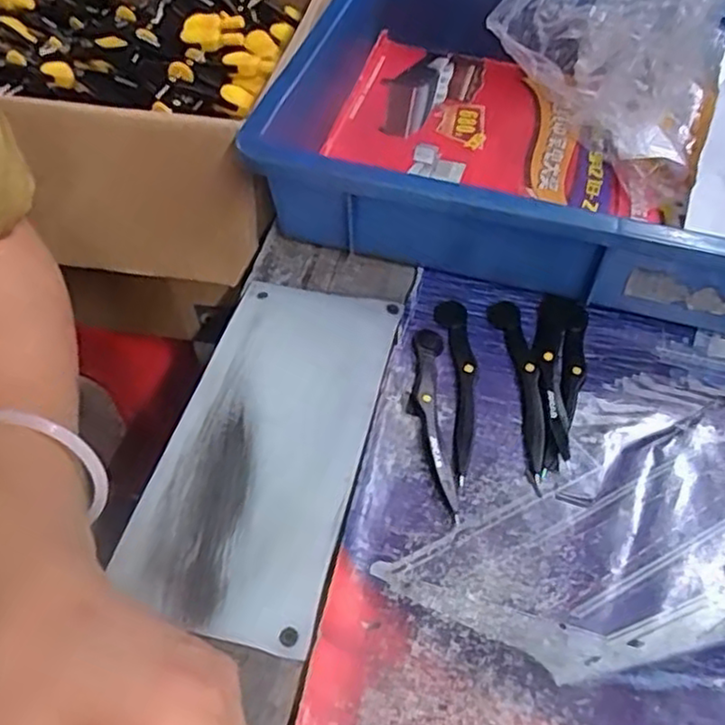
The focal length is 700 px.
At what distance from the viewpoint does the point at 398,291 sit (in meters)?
0.428

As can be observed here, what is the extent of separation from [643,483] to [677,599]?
0.194 ft

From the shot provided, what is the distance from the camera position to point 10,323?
34.1 cm

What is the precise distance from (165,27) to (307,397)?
1.090ft

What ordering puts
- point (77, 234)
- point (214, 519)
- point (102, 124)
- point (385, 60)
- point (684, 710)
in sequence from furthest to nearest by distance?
point (385, 60) → point (77, 234) → point (102, 124) → point (214, 519) → point (684, 710)

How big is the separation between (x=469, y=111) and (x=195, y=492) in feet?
1.156

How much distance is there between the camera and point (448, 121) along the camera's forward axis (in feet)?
1.718

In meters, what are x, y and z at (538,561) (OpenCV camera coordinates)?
(0.085, 0.095, 0.333)

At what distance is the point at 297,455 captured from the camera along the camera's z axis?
14.26 inches

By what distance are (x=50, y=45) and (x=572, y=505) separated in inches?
20.89

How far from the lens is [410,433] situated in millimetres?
371

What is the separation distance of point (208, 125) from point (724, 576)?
37.2cm

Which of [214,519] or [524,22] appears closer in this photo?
[214,519]

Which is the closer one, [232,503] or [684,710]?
[684,710]

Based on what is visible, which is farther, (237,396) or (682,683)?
(237,396)

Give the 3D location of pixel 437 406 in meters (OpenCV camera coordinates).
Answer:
(0.041, 0.024, 0.381)

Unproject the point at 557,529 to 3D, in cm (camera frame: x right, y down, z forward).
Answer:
(9.7, 8.2, 34.1)

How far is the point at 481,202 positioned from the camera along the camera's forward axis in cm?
36.6

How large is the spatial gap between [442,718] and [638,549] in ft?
0.399

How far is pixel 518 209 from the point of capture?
0.361 m

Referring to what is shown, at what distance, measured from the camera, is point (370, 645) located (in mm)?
311

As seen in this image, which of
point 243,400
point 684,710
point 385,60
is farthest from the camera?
point 385,60

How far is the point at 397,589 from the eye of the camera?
32.6cm
